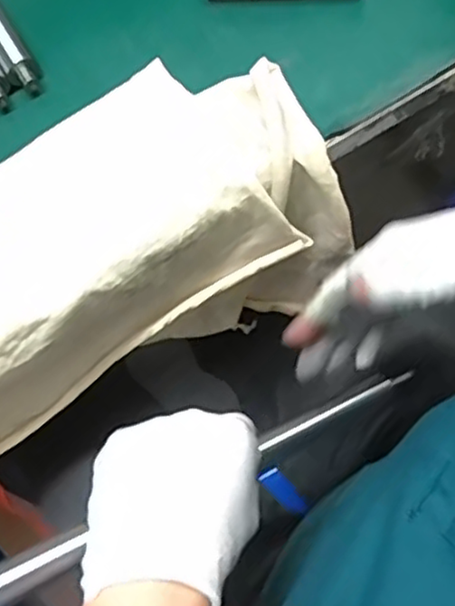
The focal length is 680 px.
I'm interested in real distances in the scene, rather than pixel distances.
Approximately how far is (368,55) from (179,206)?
0.149 m

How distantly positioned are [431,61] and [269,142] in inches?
4.55

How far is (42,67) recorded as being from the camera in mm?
421

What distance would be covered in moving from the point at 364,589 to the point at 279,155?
226 millimetres

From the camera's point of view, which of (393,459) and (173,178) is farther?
(173,178)

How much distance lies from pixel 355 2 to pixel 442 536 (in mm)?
323

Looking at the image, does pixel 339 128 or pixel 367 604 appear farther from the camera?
pixel 339 128

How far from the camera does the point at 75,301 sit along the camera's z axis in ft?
1.184

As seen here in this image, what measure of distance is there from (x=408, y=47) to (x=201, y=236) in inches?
6.78

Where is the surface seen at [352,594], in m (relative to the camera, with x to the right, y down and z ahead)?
(0.044, 0.103, 0.241)

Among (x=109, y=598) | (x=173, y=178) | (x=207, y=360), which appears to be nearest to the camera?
(x=109, y=598)

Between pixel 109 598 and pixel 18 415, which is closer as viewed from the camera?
pixel 109 598

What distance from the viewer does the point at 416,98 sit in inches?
15.38

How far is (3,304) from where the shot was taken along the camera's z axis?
0.361 meters

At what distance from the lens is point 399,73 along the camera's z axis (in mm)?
393

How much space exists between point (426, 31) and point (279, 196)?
0.142m

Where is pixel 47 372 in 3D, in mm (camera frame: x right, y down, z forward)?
(-105, 40, 402)

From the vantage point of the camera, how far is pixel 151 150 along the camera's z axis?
381 mm

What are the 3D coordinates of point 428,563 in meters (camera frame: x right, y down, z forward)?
(0.068, 0.089, 0.231)

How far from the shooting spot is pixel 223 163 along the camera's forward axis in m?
0.370

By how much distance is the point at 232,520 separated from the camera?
31.2 cm

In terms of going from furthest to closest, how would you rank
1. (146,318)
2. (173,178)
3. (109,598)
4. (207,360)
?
(207,360), (146,318), (173,178), (109,598)

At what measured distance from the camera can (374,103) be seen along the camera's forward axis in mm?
386
